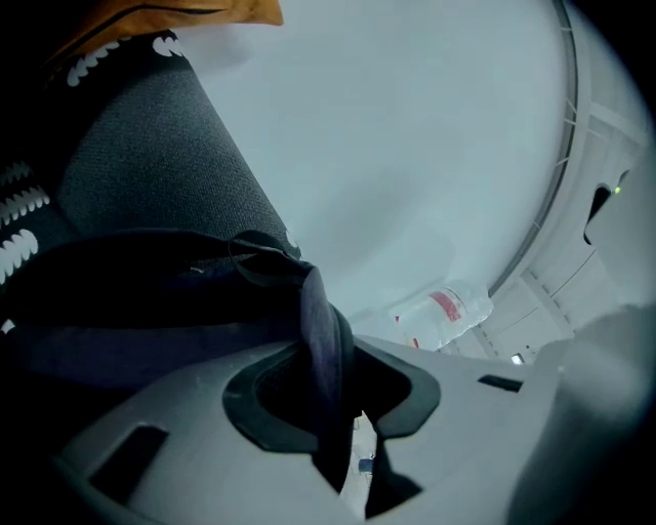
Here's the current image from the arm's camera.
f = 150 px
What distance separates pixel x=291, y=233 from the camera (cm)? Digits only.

35.2

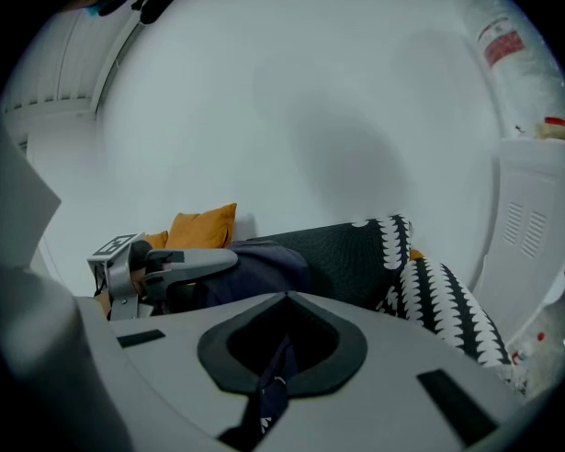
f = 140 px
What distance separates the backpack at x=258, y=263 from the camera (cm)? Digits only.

15.9

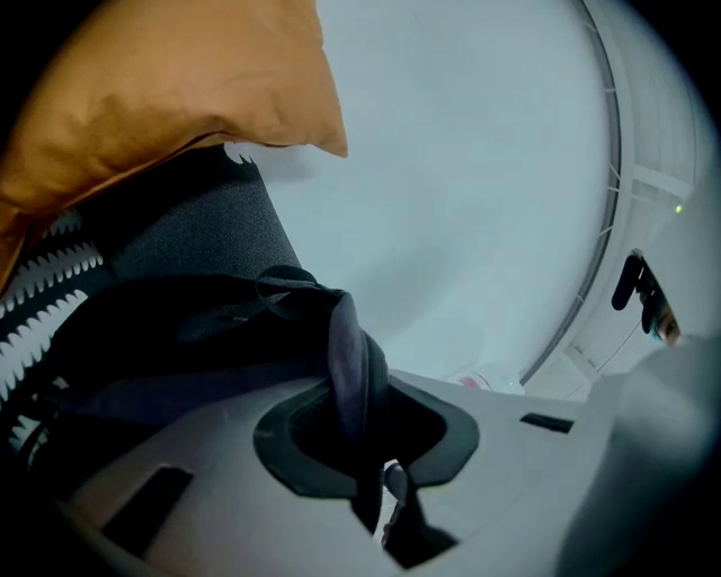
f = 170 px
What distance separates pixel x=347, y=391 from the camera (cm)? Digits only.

8.5

